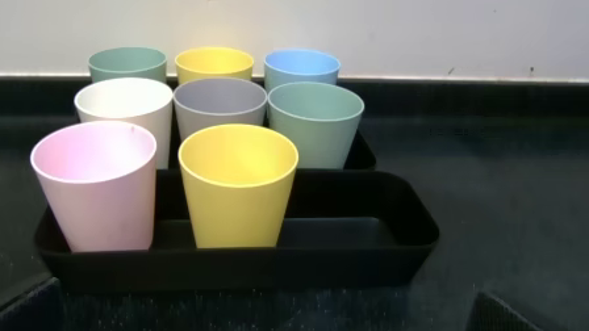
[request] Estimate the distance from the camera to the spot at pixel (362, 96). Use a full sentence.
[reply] In this image, the depth of the spot at pixel (362, 96) is roughly 55.6 centimetres.
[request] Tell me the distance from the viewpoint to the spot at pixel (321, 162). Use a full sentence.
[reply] The estimated depth of the spot at pixel (321, 162) from the camera is 36.2 centimetres.
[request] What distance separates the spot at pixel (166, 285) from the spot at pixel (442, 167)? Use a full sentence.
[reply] Measured point to point, the spot at pixel (166, 285) and the spot at pixel (442, 167) are 32.4 centimetres apart.
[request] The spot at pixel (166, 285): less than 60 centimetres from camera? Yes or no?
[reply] yes
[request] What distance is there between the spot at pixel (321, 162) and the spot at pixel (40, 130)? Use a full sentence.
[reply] Measured point to point, the spot at pixel (321, 162) and the spot at pixel (40, 130) are 34.5 centimetres apart.
